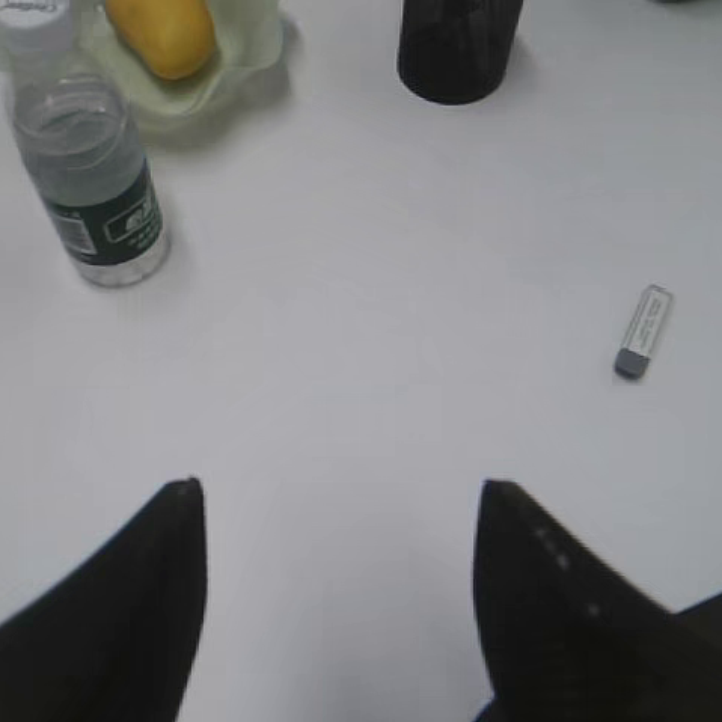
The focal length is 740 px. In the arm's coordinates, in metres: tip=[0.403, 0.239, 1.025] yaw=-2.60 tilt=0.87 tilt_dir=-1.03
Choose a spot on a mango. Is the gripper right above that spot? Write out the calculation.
Mango: pixel (160, 33)
Where the gripper would land: (326, 673)
Gap right in the picture ≈ -0.112 m
Gap up in the picture ≈ 0.376 m
Picture right, in the arm's axes = (cos(yaw), sin(yaw)) = (cos(-2.60), sin(-2.60)) = (-0.857, -0.516)
Picture up, in the arm's axes = (-sin(yaw), cos(yaw)) = (0.516, -0.857)
Move = gap right × picture right + gap up × picture up = -0.112 × (-0.857, -0.516) + 0.376 × (0.516, -0.857) = (0.290, -0.264) m
New position = tip + move = (0.403, 0.239) + (0.290, -0.264) = (0.693, -0.025) m
Length of the move = √(0.290² + (-0.264)²) = 0.392 m
Lined up (within 0.02 m)? 0.392 ≥ 0.02, so no
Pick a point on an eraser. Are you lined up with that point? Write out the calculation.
Eraser: pixel (644, 329)
Where the gripper would land: (326, 673)
Gap right in the picture ≈ 0.174 m
Gap up in the picture ≈ 0.175 m
Picture right, in the arm's axes = (cos(yaw), sin(yaw)) = (cos(-2.60), sin(-2.60)) = (-0.857, -0.516)
Picture up, in the arm's axes = (-sin(yaw), cos(yaw)) = (0.516, -0.857)
Move = gap right × picture right + gap up × picture up = 0.174 × (-0.857, -0.516) + 0.175 × (0.516, -0.857) = (-0.059, -0.240) m
New position = tip + move = (0.403, 0.239) + (-0.059, -0.240) = (0.344, -0.001) m
Length of the move = √((-0.059)² + (-0.240)²) = 0.247 m
Lined up (within 0.02 m)? 0.247 ≥ 0.02, so no
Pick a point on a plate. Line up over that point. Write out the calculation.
Plate: pixel (235, 74)
Where the gripper would land: (326, 673)
Gap right in the picture ≈ -0.062 m
Gap up in the picture ≈ 0.345 m
Picture right, in the arm's axes = (cos(yaw), sin(yaw)) = (cos(-2.60), sin(-2.60)) = (-0.857, -0.516)
Picture up, in the arm's axes = (-sin(yaw), cos(yaw)) = (0.516, -0.857)
Move = gap right × picture right + gap up × picture up = -0.062 × (-0.857, -0.516) + 0.345 × (0.516, -0.857) = (0.231, -0.264) m
New position = tip + move = (0.403, 0.239) + (0.231, -0.264) = (0.634, -0.025) m
Length of the move = √(0.231² + (-0.264)²) = 0.351 m
Lined up before the move (within 0.02 m)? 0.351 ≥ 0.02, so no
